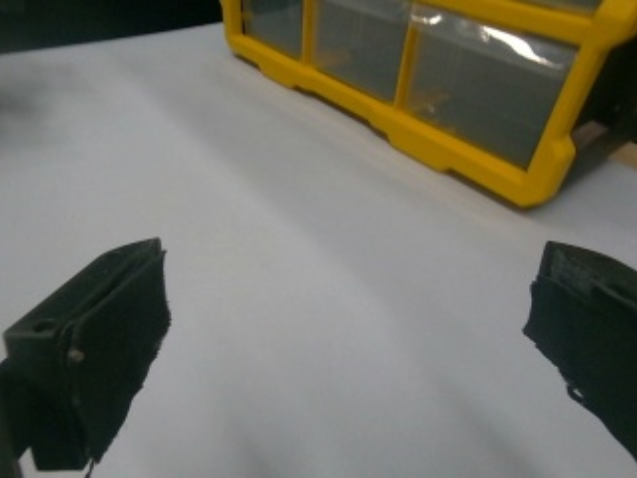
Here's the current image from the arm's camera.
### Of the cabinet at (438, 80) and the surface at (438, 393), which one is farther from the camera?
the cabinet at (438, 80)

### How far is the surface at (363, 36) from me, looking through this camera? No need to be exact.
35cm

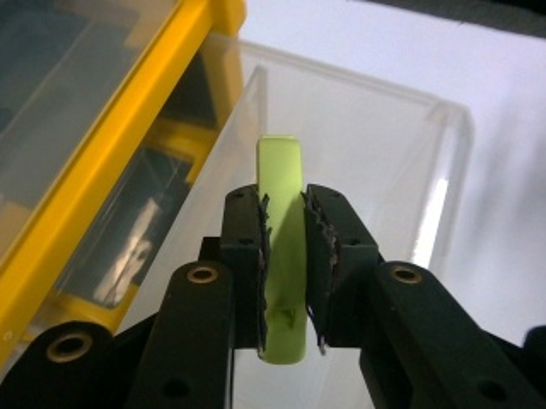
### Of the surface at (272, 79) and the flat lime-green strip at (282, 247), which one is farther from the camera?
the surface at (272, 79)

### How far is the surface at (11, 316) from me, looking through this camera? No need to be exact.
9cm

